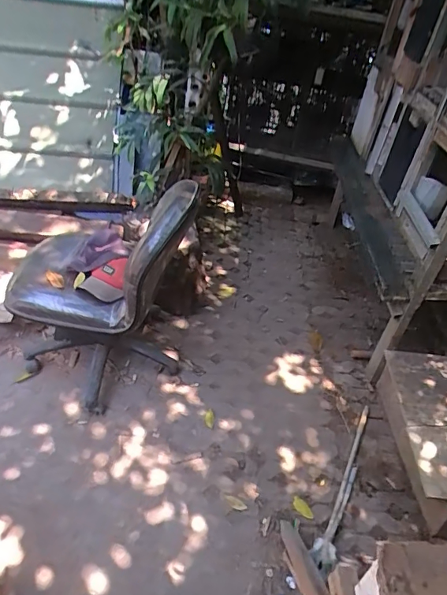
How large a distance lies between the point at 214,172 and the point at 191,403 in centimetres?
121.2

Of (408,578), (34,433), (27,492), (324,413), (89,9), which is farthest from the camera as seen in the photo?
(89,9)

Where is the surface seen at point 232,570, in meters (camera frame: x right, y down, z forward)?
(0.025, 0.774, 1.258)

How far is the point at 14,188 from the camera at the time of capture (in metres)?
2.206

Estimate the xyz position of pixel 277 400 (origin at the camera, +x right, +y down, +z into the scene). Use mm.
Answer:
(212, 403, 1740)

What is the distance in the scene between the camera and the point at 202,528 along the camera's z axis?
1344 millimetres

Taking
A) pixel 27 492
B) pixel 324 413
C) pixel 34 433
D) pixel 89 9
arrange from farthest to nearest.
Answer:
pixel 89 9 → pixel 324 413 → pixel 34 433 → pixel 27 492

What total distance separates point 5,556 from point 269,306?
4.637 feet

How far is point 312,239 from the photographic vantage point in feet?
8.654

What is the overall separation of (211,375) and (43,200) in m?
1.195

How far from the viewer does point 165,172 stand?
7.306 ft

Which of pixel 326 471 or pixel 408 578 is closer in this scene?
pixel 408 578

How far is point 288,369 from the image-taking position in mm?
1864

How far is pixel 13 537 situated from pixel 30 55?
2170mm

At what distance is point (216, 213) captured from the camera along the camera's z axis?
2.803 metres

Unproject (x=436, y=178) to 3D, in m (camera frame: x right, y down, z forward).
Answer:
(0.738, -0.412, 1.553)

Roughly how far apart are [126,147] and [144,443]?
4.658ft

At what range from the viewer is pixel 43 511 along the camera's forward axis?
134.1 cm

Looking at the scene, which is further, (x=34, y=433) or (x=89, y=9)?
(x=89, y=9)

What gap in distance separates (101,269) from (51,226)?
77.9 cm

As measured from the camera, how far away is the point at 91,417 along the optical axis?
160.7 centimetres

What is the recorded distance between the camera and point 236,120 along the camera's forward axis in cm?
272.5
